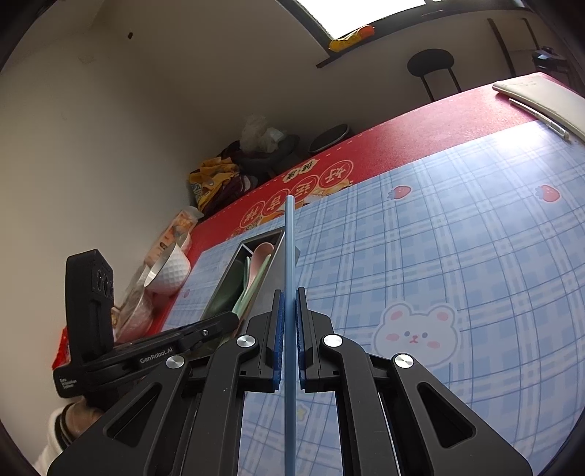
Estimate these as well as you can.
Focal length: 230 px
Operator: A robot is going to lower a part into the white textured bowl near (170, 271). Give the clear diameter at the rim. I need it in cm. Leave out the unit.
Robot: 14.1
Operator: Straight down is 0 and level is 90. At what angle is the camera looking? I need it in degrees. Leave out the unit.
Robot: 61
